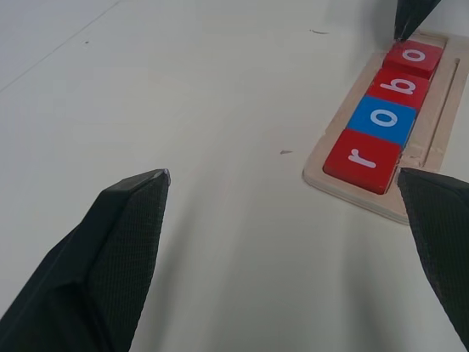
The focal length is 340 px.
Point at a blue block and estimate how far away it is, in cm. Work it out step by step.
Position in the image: (380, 118)
Edges: (355, 109), (411, 128)
Apparent size = √((411 − 355)² + (128 − 109)²) = 59 px
True size ≈ 3.2 cm
Distance = focal length × true size ÷ apparent size = 340 × 3.2 ÷ 59 = 18.4 cm
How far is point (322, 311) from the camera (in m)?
0.132
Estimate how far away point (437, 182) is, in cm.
8.4
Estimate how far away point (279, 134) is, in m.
0.196
